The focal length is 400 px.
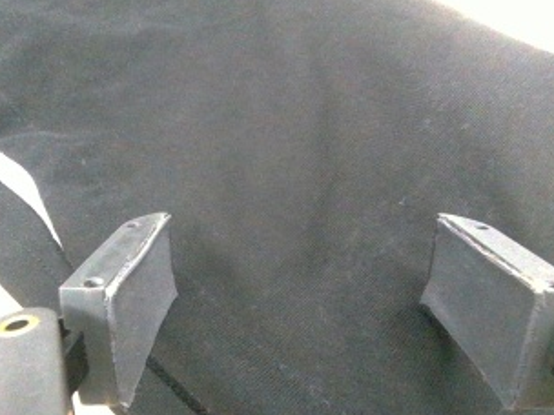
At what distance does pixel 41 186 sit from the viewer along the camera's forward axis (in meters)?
0.15

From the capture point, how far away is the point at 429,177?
0.488 feet

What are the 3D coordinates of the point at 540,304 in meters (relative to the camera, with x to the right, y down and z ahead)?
(0.044, 0.016, 0.067)

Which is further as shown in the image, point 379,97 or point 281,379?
point 379,97

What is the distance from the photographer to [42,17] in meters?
0.20

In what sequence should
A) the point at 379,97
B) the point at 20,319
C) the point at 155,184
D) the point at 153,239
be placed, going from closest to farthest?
the point at 20,319, the point at 153,239, the point at 155,184, the point at 379,97

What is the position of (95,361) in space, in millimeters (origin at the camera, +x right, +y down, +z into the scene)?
(-31, 27, 67)

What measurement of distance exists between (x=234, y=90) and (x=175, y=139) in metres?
0.04

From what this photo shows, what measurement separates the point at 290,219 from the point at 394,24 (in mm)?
123

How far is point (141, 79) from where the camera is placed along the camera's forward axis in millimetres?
181

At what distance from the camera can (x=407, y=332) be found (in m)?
0.11

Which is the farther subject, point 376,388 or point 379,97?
point 379,97

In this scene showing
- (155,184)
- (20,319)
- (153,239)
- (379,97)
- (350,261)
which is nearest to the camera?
(20,319)

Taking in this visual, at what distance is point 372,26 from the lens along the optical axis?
0.19 metres

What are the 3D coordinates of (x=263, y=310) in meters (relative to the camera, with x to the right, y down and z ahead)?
(-0.004, 0.029, 0.110)

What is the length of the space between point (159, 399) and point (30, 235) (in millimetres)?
75

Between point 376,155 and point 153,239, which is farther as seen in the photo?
point 376,155

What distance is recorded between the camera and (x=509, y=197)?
141 mm

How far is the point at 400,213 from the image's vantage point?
0.14 meters

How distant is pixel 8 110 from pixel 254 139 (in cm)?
11.2

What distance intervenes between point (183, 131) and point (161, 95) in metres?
0.03

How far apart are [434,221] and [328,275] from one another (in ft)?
0.14

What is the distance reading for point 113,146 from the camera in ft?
0.53
